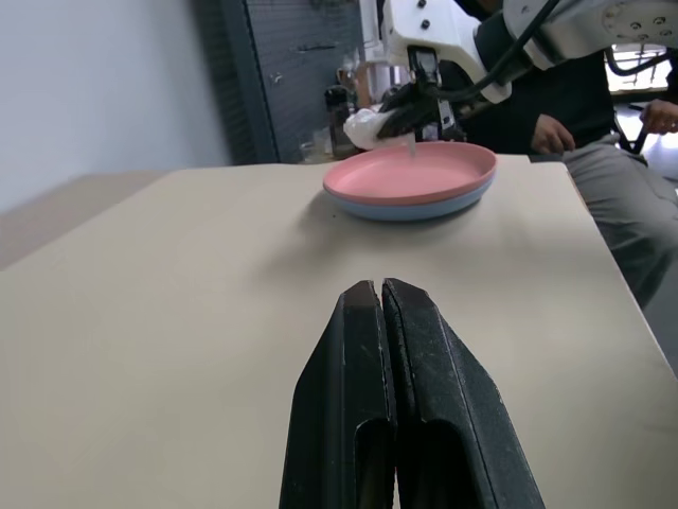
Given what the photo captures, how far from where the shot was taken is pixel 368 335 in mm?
72

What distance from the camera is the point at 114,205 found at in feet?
2.03

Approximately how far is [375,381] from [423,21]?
11.62 inches

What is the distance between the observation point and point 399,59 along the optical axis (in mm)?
301

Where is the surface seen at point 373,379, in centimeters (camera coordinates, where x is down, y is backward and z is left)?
(1.9, -6.4, -0.5)

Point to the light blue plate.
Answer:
(416,210)

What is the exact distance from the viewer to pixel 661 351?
0.24 m

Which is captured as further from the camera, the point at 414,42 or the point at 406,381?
the point at 414,42

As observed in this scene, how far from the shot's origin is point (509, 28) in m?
0.30

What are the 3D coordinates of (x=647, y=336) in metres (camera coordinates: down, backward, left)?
(0.050, -0.255, -0.190)

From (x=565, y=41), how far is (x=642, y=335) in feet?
0.68

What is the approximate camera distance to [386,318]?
79 mm

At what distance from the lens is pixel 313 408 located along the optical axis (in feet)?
0.21

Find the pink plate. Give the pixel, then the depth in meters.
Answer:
[410,175], 0.519 meters

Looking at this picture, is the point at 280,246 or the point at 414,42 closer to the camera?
the point at 414,42

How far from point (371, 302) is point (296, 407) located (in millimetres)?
25

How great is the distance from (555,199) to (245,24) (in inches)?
36.25

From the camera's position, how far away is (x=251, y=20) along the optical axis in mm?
1036

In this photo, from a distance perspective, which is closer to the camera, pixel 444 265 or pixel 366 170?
pixel 444 265

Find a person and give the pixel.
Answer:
(577, 117)
